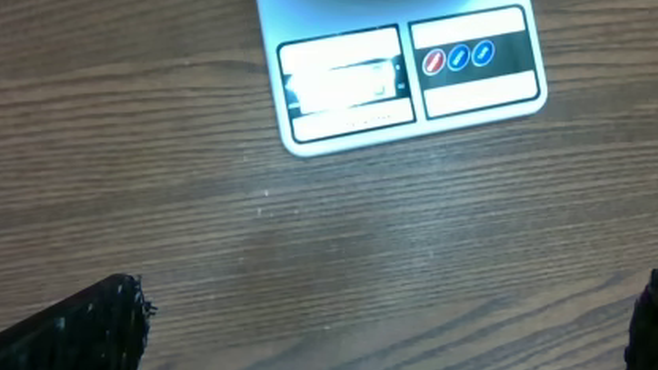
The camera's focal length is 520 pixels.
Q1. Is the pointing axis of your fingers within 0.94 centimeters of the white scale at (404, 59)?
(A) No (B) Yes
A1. A

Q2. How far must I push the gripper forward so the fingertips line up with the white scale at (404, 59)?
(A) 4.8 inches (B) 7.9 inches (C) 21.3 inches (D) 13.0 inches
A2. B

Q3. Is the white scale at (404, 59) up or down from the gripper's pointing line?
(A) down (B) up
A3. A

